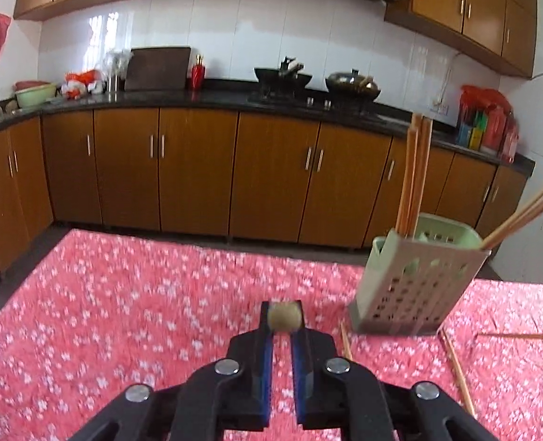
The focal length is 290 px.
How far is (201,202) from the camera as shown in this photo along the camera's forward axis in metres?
1.471

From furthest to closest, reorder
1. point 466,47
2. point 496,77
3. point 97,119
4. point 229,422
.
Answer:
point 496,77 → point 466,47 → point 97,119 → point 229,422

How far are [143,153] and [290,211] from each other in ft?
2.674

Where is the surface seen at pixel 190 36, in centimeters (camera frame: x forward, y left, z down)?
(155.4, 52.8, -119.6)

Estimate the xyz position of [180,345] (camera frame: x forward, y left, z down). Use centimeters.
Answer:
(27.8, 9.8, 13.2)

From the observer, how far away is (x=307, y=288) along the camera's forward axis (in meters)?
0.393

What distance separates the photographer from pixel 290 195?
4.837ft

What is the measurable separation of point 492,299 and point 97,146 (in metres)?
1.677

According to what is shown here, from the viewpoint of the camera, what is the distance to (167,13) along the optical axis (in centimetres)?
146.1

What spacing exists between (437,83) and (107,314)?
2288mm

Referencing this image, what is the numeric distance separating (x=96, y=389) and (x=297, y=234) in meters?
1.422

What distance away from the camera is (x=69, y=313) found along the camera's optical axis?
27.8 cm

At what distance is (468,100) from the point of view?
163.4cm

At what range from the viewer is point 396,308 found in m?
0.308

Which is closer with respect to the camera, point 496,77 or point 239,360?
point 239,360

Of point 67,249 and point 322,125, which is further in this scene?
point 322,125

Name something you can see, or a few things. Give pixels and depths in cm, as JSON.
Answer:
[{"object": "wooden chopstick", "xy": [284, 315], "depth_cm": 10.7}, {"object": "pale perforated utensil holder", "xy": [416, 285], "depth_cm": 28.7}, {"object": "red floral cloth", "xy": [94, 333], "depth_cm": 26.4}]

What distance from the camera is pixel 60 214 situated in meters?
1.461
